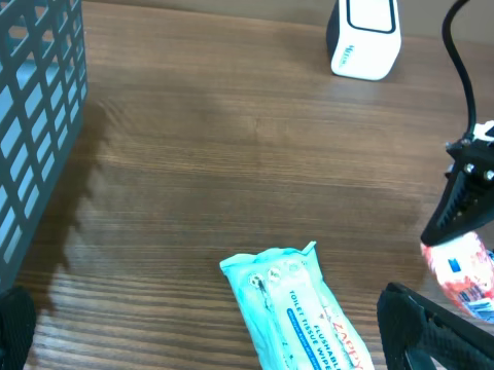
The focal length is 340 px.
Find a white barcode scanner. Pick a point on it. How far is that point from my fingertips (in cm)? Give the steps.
Where the fingertips would meet: pixel (205, 303), depth ≈ 9.5 cm
White barcode scanner: pixel (363, 32), depth ≈ 46.5 cm
Ahead = object depth - fingertip depth = 46.5 - 9.5 = 37.0 cm
Right of the fingertips ≈ 21.9 cm
Down from the fingertips ≈ -24.9 cm
Distance = sqrt(ahead^2 + right^2 + down^2) = sqrt(37.0^2 + 21.9^2 + (-24.9)^2) = 49.7 cm
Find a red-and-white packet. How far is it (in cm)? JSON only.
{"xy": [470, 272], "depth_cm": 22.9}
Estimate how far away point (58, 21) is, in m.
0.24
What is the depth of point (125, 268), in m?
0.28
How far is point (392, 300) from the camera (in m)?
0.09
